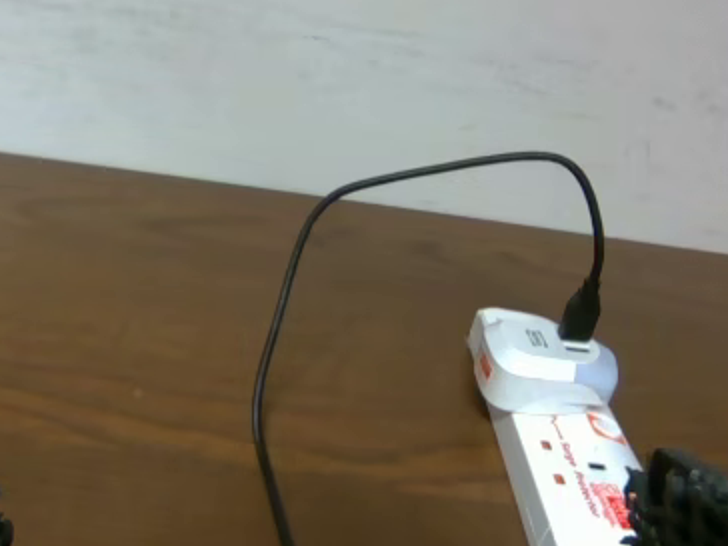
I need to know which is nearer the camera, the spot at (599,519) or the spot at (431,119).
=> the spot at (599,519)
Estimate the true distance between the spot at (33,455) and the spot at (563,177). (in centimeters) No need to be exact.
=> 51 cm
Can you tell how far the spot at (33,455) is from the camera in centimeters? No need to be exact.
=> 29 cm
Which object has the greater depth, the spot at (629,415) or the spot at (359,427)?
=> the spot at (629,415)
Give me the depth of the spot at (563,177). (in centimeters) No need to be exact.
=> 63 cm
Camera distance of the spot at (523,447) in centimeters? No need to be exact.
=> 33 cm
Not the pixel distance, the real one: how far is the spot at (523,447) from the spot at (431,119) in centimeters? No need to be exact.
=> 34 cm
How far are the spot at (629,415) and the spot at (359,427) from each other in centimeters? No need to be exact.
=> 17 cm
